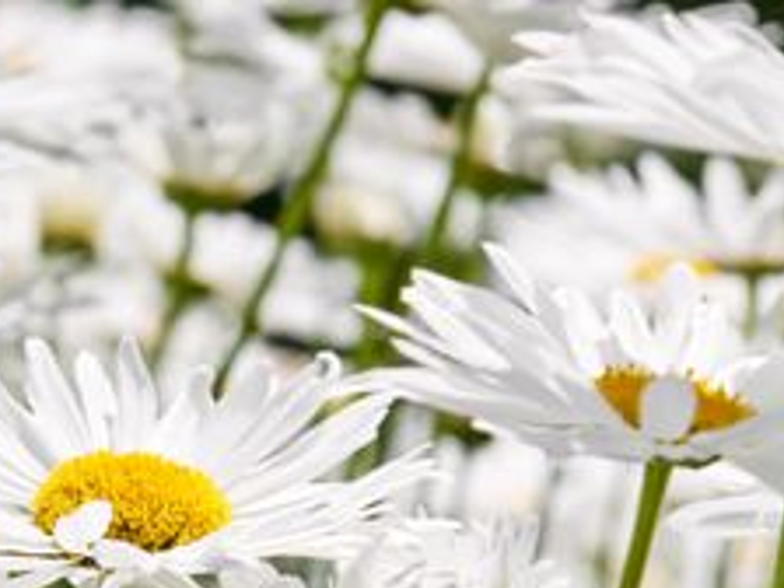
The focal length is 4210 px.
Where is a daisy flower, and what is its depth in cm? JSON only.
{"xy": [694, 390], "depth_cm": 54.7}
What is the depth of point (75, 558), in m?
0.567
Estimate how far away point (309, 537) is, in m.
0.565
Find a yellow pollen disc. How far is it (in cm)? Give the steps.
Pixel: (134, 498)
Endpoints: (40, 488), (229, 512)
Size in the image = √((229 - 40)² + (512 - 488)²) = 191 px
Real size ≈ 2.6 cm
Depth = focal length × real size / size in the image = 4210 × 2.6 / 191 = 57.3 cm
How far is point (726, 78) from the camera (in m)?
0.542
